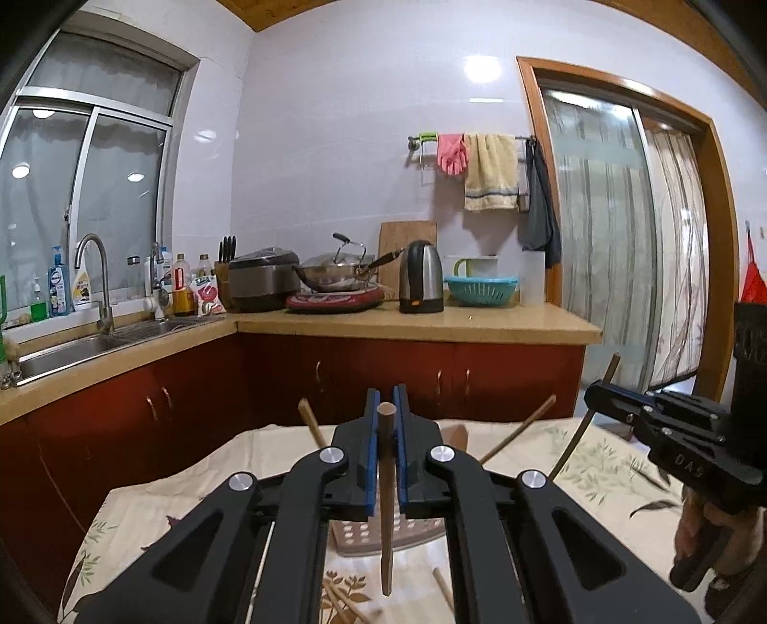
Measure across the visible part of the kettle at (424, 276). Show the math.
Real span ≈ 13.7 cm
Endpoints: (400, 276), (442, 276)
Span in the image = 442 - 400 = 42 px
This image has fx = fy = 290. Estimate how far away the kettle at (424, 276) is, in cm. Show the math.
Depth = focal length × real span / span in the image = 290 × 13.7 / 42 = 94.6 cm
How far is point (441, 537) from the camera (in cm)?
31.4
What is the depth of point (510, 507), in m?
0.062
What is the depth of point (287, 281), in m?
1.111
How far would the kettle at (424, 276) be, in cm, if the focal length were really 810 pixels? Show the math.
Depth = focal length × real span / span in the image = 810 × 13.7 / 42 = 264.2 cm
